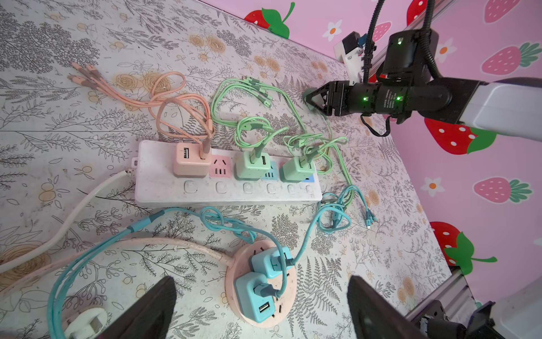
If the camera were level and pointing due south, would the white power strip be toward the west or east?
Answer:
East
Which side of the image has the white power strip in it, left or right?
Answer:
Left
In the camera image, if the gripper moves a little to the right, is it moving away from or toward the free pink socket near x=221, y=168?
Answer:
Away from
